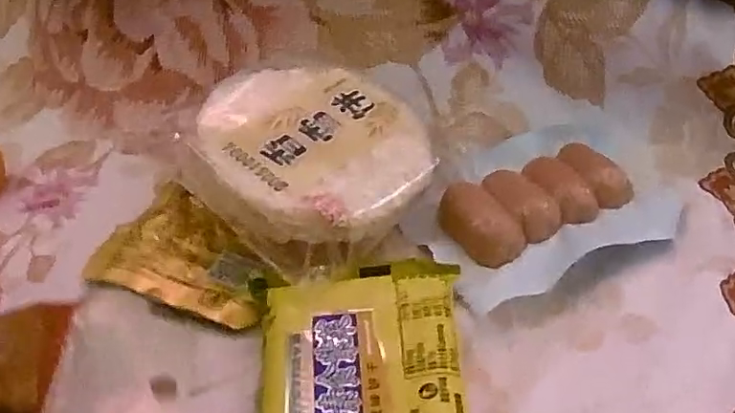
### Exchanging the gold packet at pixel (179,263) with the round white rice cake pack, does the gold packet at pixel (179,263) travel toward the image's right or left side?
Right

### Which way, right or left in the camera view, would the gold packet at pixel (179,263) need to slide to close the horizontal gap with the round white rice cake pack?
Right

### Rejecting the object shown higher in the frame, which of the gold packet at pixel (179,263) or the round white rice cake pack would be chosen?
The gold packet

